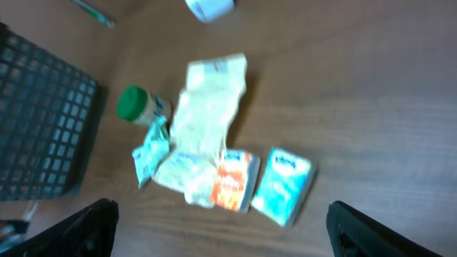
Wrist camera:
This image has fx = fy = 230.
The teal pack at (278, 199) is approximately 49 millimeters in width.
From the image, the width of the orange Kleenex tissue pack at (232, 192) is estimated at 52 millimeters.
Lengthwise, the orange Kleenex tissue pack at (232, 192) comes in at around 76 millimeters.
